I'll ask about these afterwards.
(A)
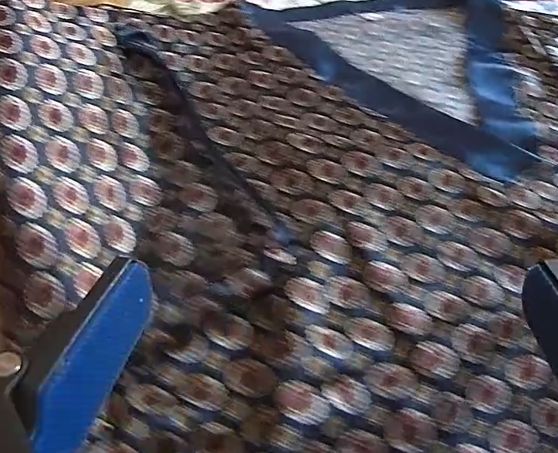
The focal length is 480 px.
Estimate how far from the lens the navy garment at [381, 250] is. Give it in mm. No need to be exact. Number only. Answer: 220
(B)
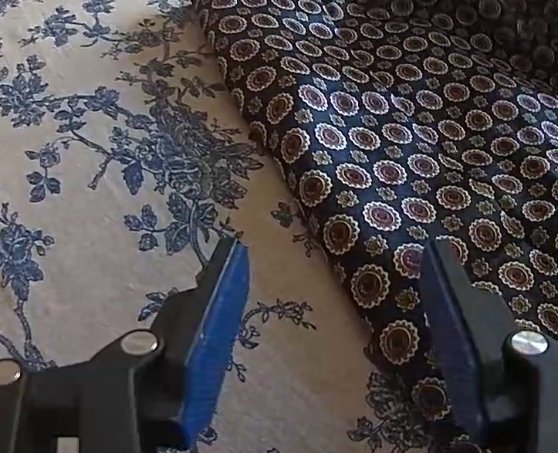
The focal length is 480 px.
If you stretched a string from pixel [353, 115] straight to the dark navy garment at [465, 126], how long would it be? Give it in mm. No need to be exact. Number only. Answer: 63
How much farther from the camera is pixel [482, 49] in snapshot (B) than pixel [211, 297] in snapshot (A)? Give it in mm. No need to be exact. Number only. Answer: 87
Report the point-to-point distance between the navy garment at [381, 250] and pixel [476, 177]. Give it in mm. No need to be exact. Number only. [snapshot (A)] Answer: 78
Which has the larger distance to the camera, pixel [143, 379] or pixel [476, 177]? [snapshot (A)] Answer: pixel [476, 177]
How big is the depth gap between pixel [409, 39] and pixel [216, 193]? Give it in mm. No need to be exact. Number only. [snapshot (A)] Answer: 111
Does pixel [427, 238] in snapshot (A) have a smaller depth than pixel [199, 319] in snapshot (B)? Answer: no
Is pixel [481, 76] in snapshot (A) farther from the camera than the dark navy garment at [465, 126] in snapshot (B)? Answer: yes
